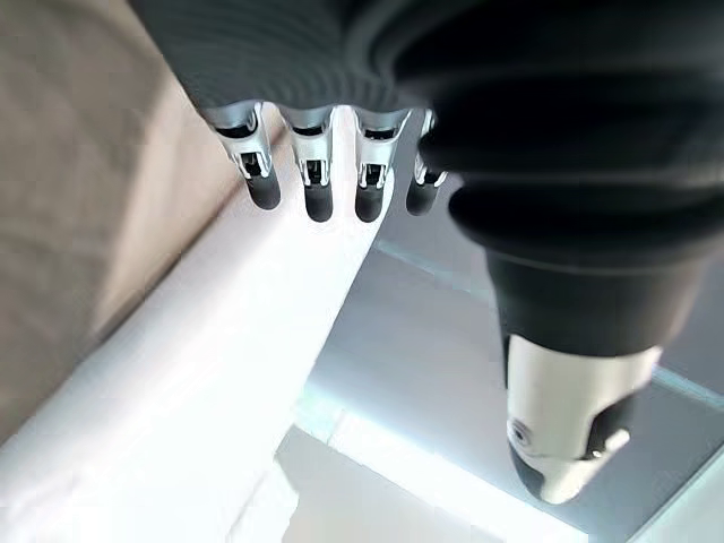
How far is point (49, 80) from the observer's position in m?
0.17

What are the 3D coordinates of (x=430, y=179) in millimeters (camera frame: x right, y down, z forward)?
(24, -45, 141)

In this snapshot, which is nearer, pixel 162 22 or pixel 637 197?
pixel 637 197

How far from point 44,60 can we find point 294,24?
0.19 m

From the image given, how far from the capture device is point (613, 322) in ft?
0.20

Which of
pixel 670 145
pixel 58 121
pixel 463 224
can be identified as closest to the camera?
pixel 670 145

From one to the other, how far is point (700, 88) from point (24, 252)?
26.7 cm

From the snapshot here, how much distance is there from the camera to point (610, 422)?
7.1cm

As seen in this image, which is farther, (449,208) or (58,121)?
(58,121)

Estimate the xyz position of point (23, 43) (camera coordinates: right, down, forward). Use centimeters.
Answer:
(-16.7, -12.0, 16.7)

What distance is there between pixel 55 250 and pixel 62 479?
5.27 inches

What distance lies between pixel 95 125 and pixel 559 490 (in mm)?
247

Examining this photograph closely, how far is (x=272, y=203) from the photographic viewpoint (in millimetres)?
154

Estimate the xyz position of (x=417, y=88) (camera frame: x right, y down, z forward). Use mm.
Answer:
(9, -38, 66)

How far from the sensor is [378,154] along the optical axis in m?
0.15

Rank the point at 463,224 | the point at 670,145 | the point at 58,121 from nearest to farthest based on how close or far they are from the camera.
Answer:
1. the point at 670,145
2. the point at 463,224
3. the point at 58,121

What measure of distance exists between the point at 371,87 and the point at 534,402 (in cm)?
7.7

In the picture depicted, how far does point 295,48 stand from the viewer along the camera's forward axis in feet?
0.23

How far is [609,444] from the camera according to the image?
7.9 cm

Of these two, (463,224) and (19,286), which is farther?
(19,286)

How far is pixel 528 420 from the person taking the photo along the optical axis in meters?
0.08

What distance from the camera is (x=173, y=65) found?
88mm

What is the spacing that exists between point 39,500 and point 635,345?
30.0cm
